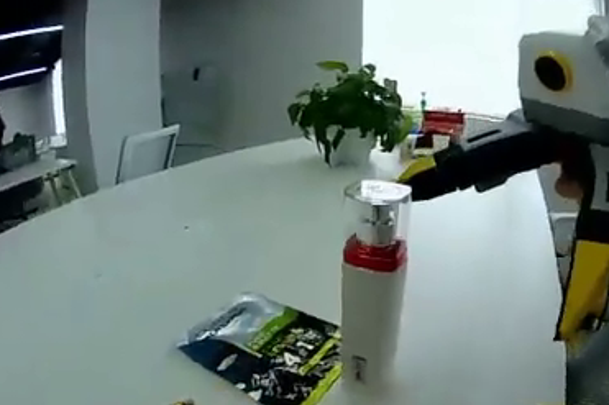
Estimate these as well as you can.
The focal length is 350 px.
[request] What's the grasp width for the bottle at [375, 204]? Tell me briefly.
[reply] The bottle at [375, 204]: about 41 mm.
